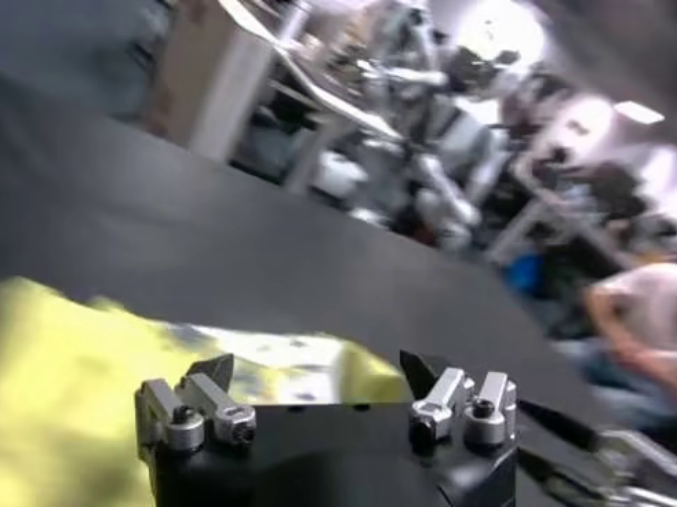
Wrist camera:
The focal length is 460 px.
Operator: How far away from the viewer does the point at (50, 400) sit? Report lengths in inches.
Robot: The point at (50, 400) sits about 8.8 in away.
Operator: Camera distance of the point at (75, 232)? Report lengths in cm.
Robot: Roughly 35.6 cm.
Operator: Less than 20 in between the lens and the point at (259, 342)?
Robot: yes
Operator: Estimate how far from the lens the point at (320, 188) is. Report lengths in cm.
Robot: Close to 299.6 cm.
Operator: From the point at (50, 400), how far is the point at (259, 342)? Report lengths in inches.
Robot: It's about 6.7 in.
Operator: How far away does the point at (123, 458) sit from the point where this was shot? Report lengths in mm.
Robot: About 226 mm.
